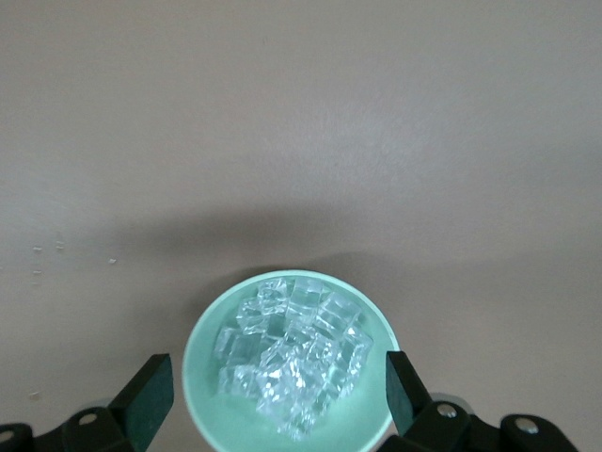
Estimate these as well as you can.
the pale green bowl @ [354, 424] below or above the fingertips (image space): below
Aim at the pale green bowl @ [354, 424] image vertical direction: down
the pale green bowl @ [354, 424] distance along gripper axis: 6.5 cm
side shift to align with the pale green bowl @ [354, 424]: right 4.5 cm
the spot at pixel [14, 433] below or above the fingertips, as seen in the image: below
